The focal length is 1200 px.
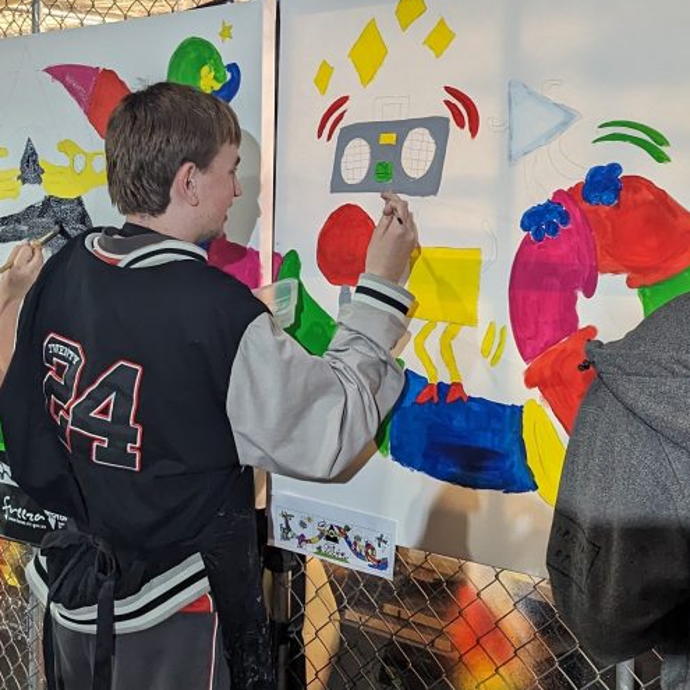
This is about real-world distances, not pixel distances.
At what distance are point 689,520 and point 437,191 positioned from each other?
95 cm

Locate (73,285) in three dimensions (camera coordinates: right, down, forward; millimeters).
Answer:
(-450, -102, 2026)

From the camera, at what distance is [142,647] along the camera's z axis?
2.03 meters

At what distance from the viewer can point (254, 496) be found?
2.18 meters

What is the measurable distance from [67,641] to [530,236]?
1.03 m

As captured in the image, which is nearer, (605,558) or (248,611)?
(605,558)

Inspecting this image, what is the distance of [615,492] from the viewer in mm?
1244

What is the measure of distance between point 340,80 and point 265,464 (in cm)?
73

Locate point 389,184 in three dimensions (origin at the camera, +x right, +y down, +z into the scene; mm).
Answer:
(80, -287, 2121)

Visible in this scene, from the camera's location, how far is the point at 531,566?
6.40ft

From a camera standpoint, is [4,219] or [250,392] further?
[4,219]

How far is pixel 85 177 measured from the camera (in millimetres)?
2688

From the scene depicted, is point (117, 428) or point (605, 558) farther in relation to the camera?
point (117, 428)

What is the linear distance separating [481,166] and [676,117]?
370 millimetres

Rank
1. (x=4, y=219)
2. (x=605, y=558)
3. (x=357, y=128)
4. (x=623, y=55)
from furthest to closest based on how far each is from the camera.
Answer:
(x=4, y=219) > (x=357, y=128) > (x=623, y=55) > (x=605, y=558)

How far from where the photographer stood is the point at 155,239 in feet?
6.39

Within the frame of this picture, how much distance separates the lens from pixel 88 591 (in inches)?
80.5

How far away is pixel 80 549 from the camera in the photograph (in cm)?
209

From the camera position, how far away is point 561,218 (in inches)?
74.4

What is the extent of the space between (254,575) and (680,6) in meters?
1.15

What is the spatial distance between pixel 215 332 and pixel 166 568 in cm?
41

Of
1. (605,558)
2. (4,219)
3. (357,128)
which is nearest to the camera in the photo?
(605,558)

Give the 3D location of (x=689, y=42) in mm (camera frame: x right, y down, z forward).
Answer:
(507, -446, 1705)
